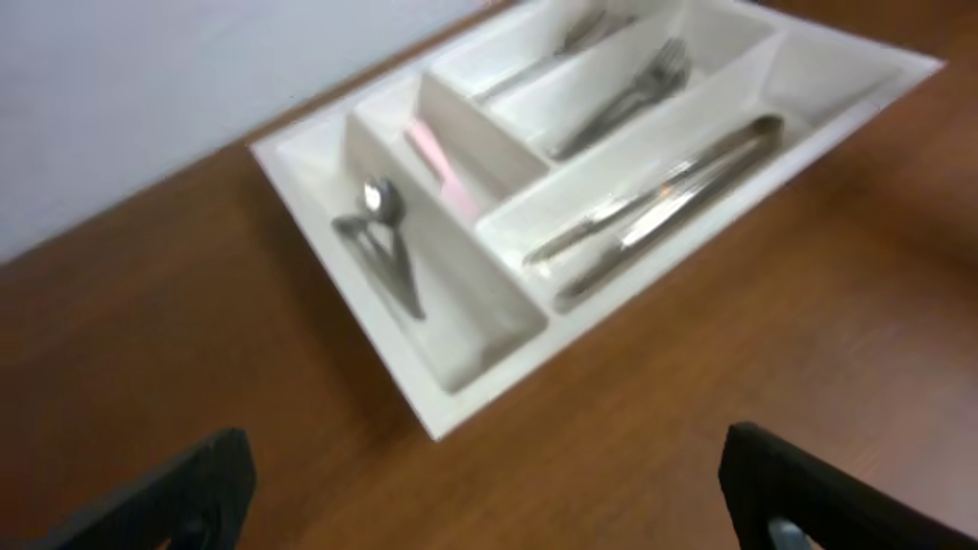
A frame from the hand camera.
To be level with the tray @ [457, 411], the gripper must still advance 5.3 inches.
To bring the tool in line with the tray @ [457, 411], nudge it left.
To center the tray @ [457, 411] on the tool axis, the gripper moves 0.7 inches left and 4.2 inches down.
